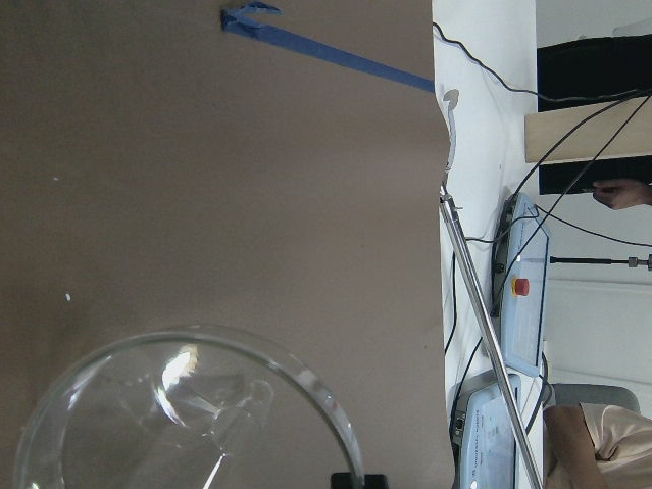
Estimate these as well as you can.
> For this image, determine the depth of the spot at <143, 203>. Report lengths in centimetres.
About 19.8 cm.
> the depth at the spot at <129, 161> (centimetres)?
About 19.2 cm.
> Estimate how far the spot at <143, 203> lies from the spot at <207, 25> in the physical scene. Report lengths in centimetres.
About 9.1 cm.
